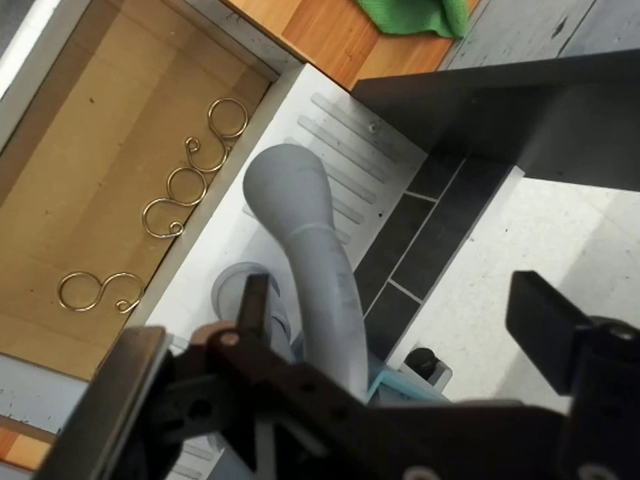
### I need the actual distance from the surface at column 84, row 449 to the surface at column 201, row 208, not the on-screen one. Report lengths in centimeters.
About 33.7 cm, straight-line.

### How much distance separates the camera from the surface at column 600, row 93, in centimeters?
It's about 16.7 cm away.

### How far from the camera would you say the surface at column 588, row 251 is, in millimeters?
Somewhere near 1090 mm.

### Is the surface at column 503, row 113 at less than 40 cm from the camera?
yep

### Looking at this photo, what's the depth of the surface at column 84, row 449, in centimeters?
Approximately 8.1 cm.

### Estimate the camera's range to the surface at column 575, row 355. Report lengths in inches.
I'd estimate 4.9 in.

